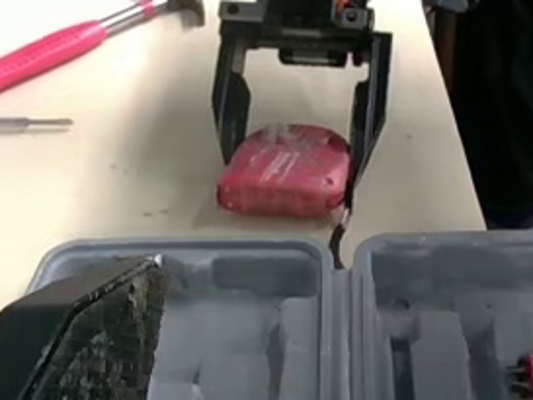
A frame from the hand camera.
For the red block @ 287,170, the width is 5.6 cm.
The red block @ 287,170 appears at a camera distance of 35.0 cm.
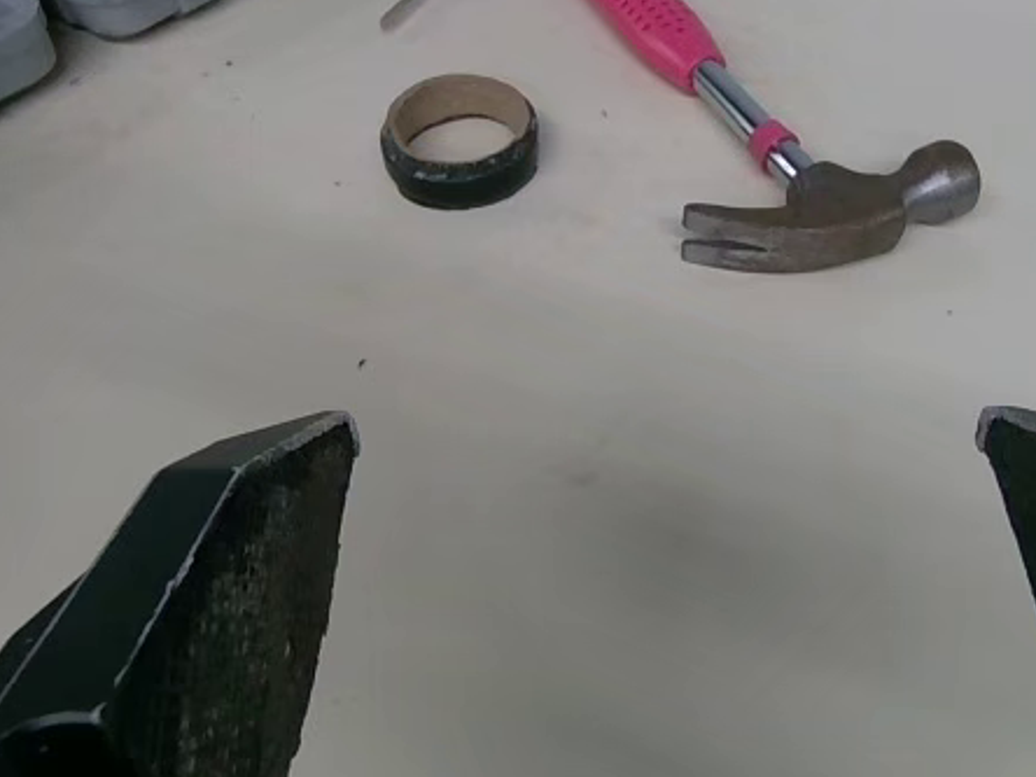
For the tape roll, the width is 4.0 cm.
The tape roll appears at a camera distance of 23.1 cm.
